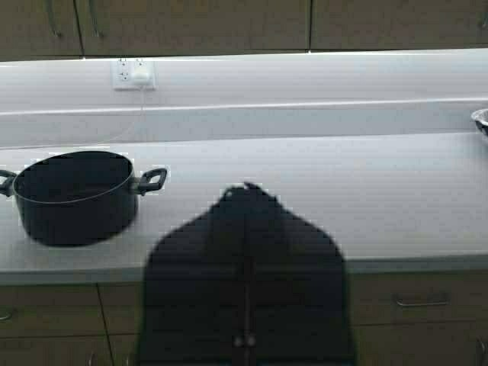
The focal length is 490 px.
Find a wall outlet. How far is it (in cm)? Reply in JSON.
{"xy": [133, 74], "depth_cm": 116.7}
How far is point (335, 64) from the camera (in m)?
1.16
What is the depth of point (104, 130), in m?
1.23
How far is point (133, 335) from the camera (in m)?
0.83
